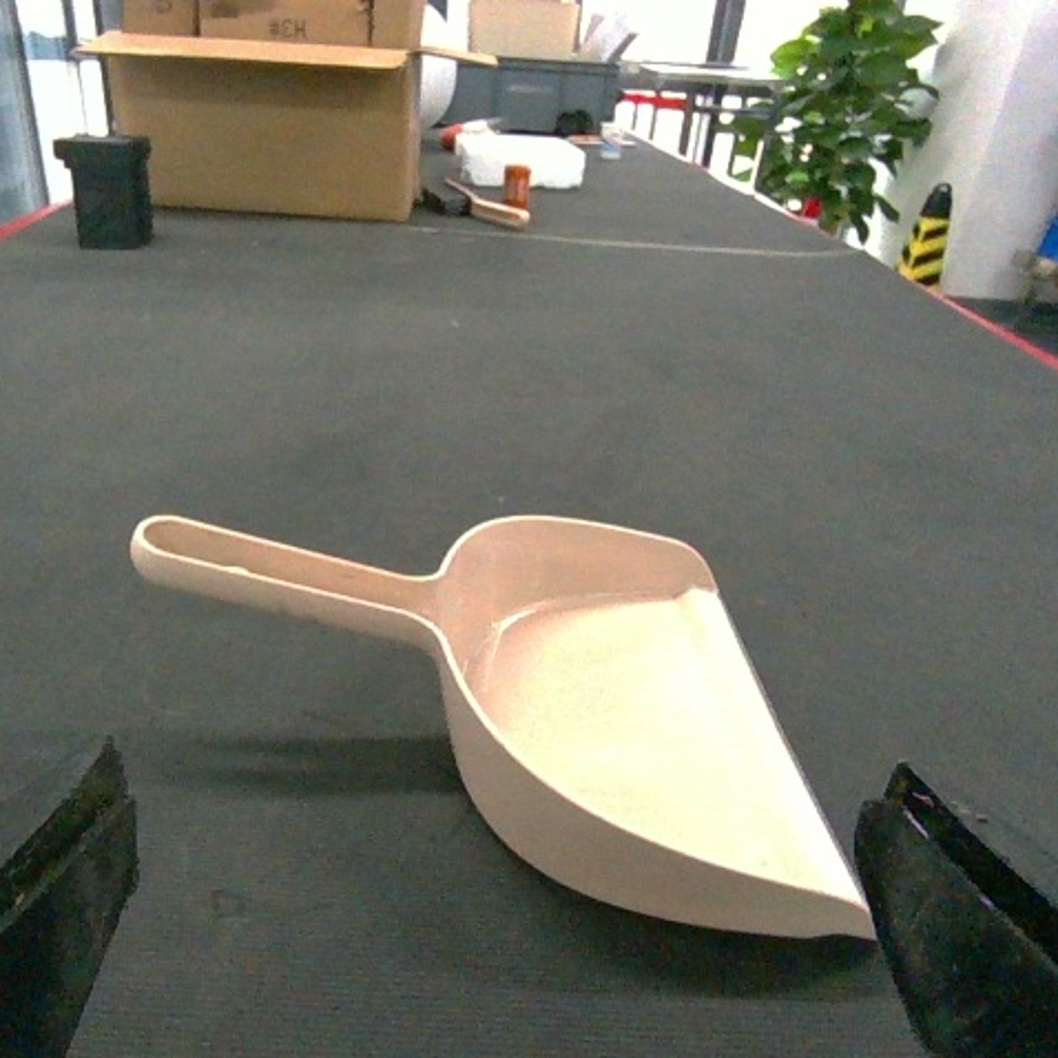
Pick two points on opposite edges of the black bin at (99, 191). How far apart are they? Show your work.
True span ≈ 9.8 cm
Edges: (73, 193), (148, 190)
Apparent span = √((148 - 73)² + (193 - 190)²) = 75 px
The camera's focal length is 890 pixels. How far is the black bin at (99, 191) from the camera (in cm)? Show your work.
Distance = focal length · true span / apparent span = 890 · 9.8 / 75 = 116.3 cm
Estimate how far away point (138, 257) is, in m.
1.213
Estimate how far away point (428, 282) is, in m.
1.168
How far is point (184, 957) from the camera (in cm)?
30.0
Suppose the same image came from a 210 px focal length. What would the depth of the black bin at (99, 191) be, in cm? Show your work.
Distance = focal length · true span / apparent span = 210 · 9.8 / 75 = 27.4 cm
